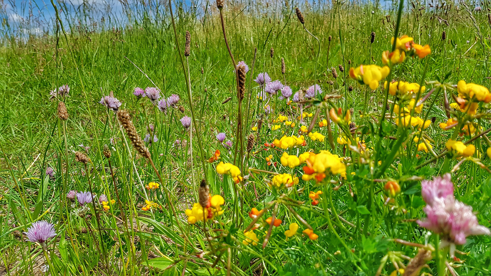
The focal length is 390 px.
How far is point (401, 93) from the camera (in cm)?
24.2
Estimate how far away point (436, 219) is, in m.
0.165
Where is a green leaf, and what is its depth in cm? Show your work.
Location: (164, 230)
Opposite edges: (138, 216), (184, 242)
Size in the image = √((184 − 138)² + (242 − 216)²) = 53 px
Real size ≈ 5.0 cm
Distance = focal length × real size ÷ size in the image = 390 × 5.0 ÷ 53 = 36.8 cm
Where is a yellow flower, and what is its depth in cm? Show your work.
Location: (369, 75)
Opposite edges: (349, 74), (388, 75)
Size in the image = √((388 − 349)² + (75 − 74)²) = 39 px
Real size ≈ 2.2 cm
Distance = focal length × real size ÷ size in the image = 390 × 2.2 ÷ 39 = 22.0 cm
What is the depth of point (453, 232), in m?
0.163
